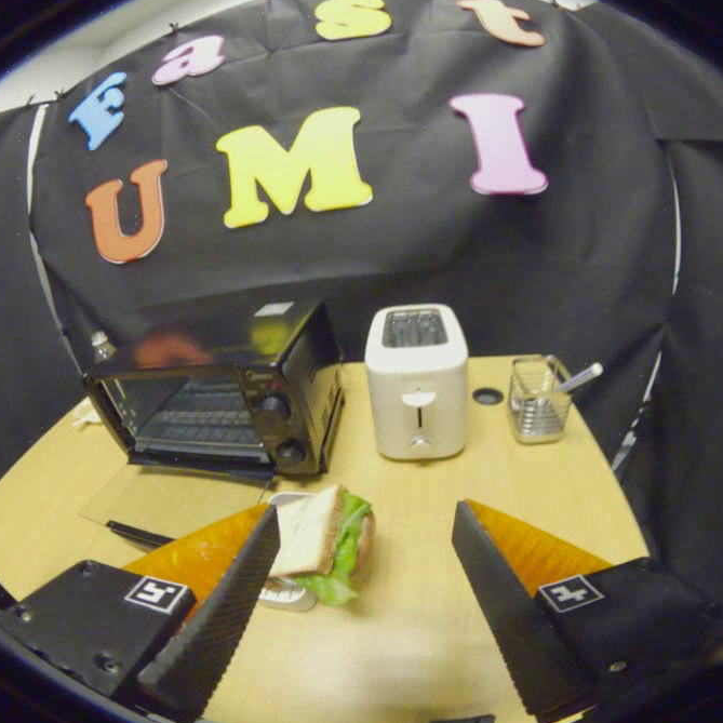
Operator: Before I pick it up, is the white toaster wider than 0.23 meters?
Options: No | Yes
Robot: No
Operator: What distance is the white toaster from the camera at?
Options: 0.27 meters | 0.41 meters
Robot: 0.41 meters
